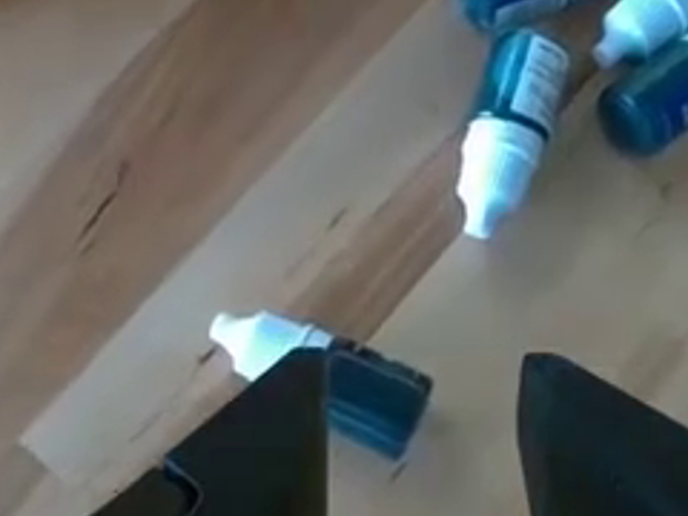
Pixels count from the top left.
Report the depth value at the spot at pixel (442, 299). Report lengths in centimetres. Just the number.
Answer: 21.4
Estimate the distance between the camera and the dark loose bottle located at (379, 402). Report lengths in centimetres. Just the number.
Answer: 19.4
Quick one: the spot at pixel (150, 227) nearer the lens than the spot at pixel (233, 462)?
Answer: no
